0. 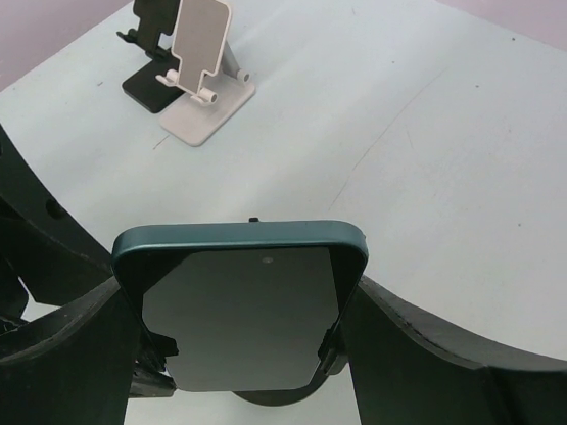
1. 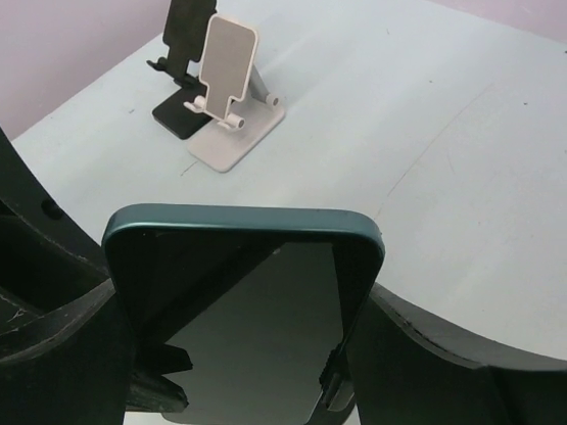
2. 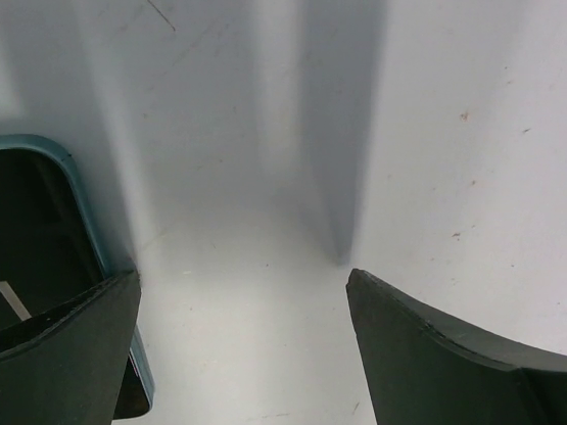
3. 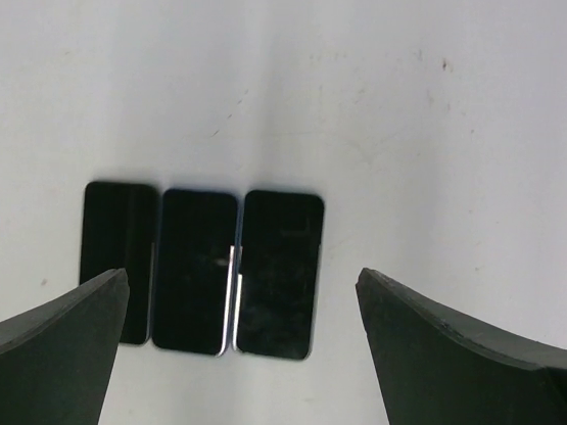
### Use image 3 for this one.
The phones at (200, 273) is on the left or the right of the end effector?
Left.

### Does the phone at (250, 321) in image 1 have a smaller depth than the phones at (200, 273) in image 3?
Yes.

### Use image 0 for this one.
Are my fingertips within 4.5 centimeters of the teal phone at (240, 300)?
Yes.

